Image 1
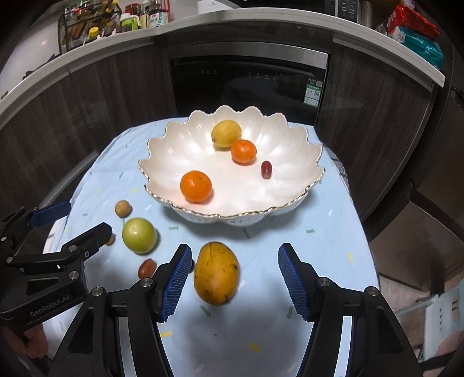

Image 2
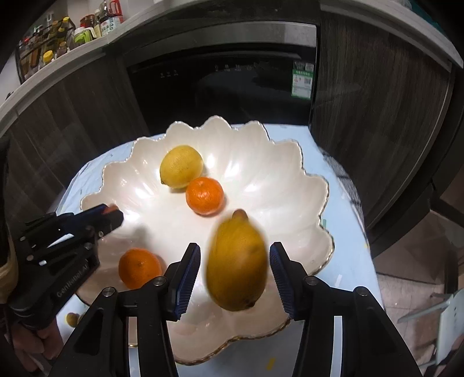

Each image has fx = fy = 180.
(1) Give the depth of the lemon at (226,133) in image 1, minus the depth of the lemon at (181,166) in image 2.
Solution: 10.0 centimetres
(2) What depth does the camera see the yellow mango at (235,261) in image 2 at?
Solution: 9.1 centimetres
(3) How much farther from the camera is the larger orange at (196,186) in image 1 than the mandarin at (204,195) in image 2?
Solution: 4.2 centimetres
